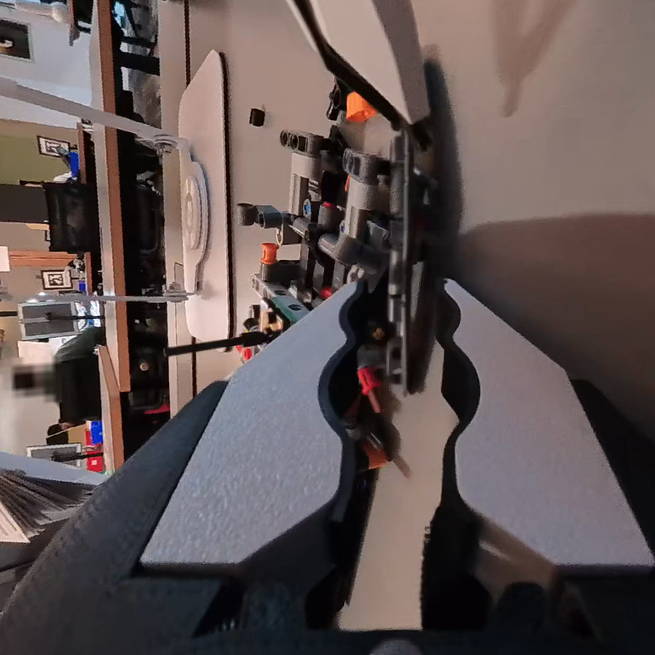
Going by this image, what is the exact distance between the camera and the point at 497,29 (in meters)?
0.124

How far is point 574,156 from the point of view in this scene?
105 millimetres

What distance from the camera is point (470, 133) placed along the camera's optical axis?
13.6 centimetres

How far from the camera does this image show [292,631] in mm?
55

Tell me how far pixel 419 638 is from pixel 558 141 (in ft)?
0.352

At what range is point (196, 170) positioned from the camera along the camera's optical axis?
42.8 cm

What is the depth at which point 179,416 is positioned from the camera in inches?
3.58

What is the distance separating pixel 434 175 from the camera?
15.0cm

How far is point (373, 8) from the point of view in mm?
92

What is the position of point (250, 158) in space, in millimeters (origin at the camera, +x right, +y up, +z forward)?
(-45, 108, 324)

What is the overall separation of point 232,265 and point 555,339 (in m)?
0.293

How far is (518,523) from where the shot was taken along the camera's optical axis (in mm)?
64

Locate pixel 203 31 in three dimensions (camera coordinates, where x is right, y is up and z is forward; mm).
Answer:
(-93, 236, 412)

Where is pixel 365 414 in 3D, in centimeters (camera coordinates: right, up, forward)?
(1.7, -3.5, 19.0)
